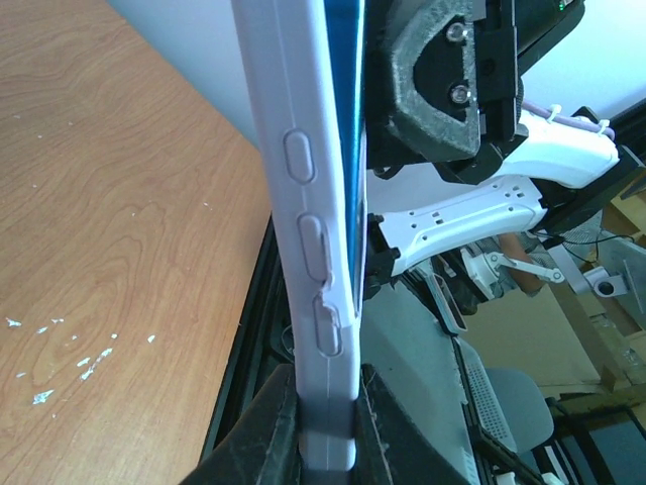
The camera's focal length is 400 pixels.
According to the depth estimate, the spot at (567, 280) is 76cm from the camera.
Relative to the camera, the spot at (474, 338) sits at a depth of 330cm.
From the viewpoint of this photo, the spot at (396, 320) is 76cm away.
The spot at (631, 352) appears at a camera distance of 282cm.
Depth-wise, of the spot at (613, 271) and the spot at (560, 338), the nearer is the spot at (613, 271).
